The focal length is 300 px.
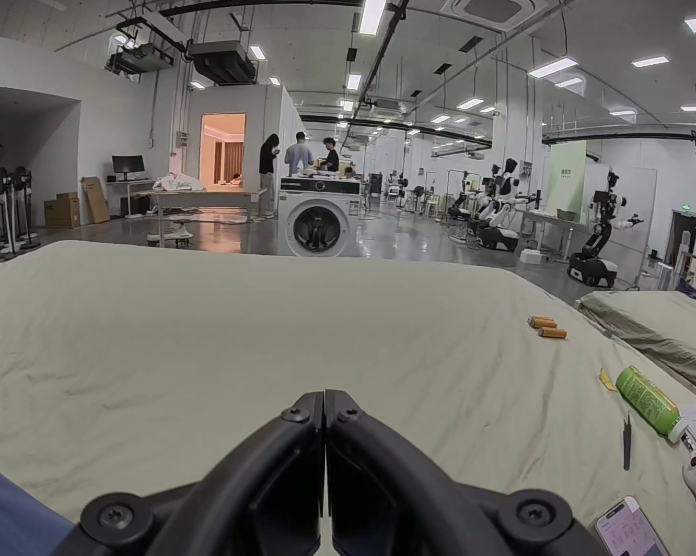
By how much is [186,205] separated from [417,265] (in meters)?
1.813

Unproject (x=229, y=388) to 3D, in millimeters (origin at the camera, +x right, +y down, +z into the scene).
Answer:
(-163, 155, 373)

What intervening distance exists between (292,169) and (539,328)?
5054mm

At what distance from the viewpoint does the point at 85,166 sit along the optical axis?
3.754m

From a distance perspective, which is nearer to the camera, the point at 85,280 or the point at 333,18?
the point at 85,280

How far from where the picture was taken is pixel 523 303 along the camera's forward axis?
775 millimetres

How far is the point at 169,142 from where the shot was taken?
17.650ft

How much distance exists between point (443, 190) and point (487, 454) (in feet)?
26.434

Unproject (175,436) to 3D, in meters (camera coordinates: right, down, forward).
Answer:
(-0.196, 0.186, 0.275)

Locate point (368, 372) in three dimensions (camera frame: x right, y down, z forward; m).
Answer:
(0.033, 0.147, 0.446)

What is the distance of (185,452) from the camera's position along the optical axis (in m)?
0.258

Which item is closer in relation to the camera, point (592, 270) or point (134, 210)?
point (592, 270)

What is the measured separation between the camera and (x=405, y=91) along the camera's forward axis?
7891 millimetres

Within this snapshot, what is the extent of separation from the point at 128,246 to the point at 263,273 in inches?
25.26

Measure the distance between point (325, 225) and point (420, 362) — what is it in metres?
1.838

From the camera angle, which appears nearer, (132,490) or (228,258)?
(132,490)

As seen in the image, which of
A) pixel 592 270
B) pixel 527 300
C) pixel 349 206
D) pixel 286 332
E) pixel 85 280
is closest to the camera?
pixel 286 332

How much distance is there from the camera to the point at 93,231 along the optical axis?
363.9cm

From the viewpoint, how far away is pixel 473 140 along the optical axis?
280.79 inches

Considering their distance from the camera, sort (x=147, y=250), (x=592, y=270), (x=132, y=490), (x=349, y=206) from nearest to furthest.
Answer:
1. (x=132, y=490)
2. (x=147, y=250)
3. (x=349, y=206)
4. (x=592, y=270)

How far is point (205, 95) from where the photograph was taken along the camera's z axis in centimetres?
573.1

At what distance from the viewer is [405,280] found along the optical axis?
891 mm

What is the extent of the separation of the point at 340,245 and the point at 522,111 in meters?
6.639
